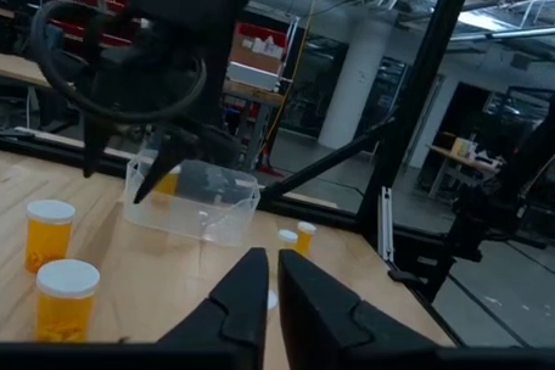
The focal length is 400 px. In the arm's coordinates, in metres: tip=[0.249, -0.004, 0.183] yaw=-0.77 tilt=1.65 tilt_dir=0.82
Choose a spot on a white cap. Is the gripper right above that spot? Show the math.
White cap: pixel (69, 278)
Where the gripper would land: below the picture
Gap right in the picture ~ -0.111 m
Gap up in the picture ~ 0.168 m
Picture right, in the arm's axes = (cos(yaw), sin(yaw)) = (cos(-0.77), sin(-0.77)) = (0.718, -0.696)
Picture up, in the arm's axes = (-sin(yaw), cos(yaw)) = (0.696, 0.718)
Move = gap right * picture right + gap up * picture up = -0.111 * (0.718, -0.696) + 0.168 * (0.696, 0.718) = (0.037, 0.198) m
Target = tip + move = (0.249, -0.004) + (0.037, 0.198) = (0.286, 0.194) m
Length of the move = sqrt(0.037**2 + 0.198**2) = 0.201 m
Lined up (within 0.02 m)? 0.201 >= 0.02, so no
